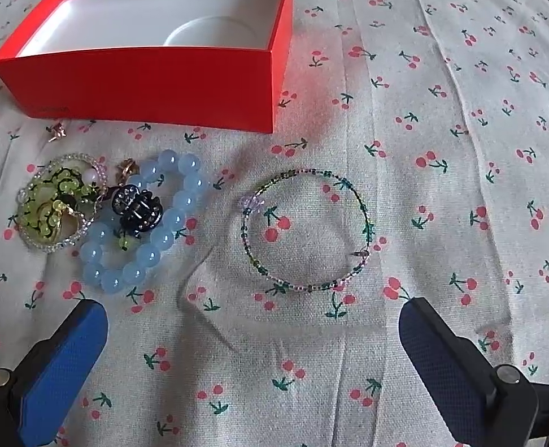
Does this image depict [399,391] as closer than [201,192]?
Yes

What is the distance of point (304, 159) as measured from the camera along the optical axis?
0.576 ft

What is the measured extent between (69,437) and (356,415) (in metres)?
0.130

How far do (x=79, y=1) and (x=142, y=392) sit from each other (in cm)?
26.0

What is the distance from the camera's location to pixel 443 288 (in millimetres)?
150

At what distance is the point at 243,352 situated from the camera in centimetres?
13.5

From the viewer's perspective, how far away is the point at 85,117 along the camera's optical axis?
0.627 feet

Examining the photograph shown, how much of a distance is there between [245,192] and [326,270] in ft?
0.185

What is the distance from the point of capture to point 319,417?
0.415 ft

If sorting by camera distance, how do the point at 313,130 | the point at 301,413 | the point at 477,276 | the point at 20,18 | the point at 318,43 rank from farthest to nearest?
1. the point at 20,18
2. the point at 318,43
3. the point at 313,130
4. the point at 477,276
5. the point at 301,413

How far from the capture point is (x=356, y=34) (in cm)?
21.3

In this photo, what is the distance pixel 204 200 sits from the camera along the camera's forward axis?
0.568 feet

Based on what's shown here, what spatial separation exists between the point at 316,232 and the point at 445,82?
0.140 meters

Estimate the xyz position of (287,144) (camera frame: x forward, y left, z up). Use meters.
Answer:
(0.181, -0.007, 0.042)

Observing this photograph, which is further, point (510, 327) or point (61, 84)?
point (61, 84)

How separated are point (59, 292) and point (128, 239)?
0.048m

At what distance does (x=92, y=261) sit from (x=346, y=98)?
0.544 ft

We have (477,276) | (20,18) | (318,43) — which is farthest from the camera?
(20,18)

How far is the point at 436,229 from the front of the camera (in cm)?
16.3

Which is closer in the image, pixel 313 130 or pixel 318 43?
pixel 313 130

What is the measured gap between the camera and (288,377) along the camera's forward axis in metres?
0.130

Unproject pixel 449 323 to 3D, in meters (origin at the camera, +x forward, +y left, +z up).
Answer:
(0.142, -0.082, -0.047)

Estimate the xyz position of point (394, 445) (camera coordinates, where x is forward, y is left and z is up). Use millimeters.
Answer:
(120, -52, -95)
